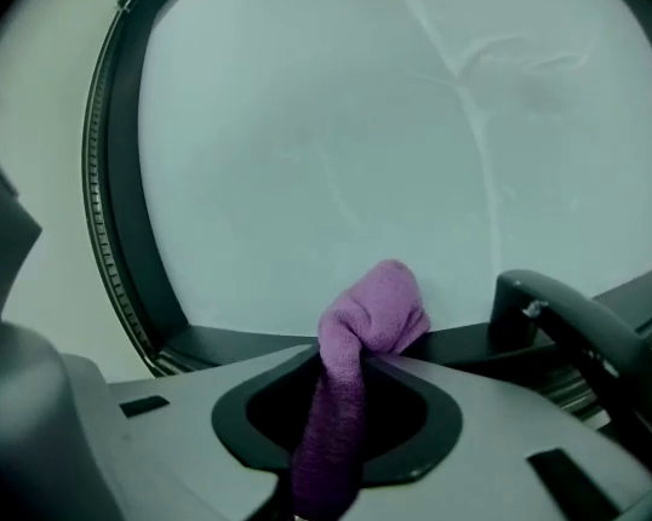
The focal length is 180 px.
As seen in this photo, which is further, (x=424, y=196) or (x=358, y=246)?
(x=358, y=246)

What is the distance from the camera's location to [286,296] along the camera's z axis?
165 mm

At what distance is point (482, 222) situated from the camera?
0.088 metres

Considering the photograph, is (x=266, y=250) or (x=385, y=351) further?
(x=266, y=250)

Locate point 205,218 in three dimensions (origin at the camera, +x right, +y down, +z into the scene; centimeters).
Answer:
(-12.7, -4.3, 17.5)

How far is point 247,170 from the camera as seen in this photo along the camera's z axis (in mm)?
138

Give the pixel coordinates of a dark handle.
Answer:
[572, 320]

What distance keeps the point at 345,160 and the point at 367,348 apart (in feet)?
0.381

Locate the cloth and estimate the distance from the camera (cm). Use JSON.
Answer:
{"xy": [369, 313], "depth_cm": 9.9}

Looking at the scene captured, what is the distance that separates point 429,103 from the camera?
0.078 metres

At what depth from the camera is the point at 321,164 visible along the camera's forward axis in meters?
0.115

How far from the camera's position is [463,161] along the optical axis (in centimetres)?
8.2

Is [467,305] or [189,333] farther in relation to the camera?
[189,333]

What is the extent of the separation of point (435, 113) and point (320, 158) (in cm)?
7.9

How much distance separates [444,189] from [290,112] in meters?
0.118

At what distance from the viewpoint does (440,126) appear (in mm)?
80

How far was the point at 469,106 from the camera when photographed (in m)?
0.068

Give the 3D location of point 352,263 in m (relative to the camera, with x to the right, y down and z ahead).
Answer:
(0.019, 0.002, 0.130)

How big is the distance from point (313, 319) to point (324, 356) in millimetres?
68
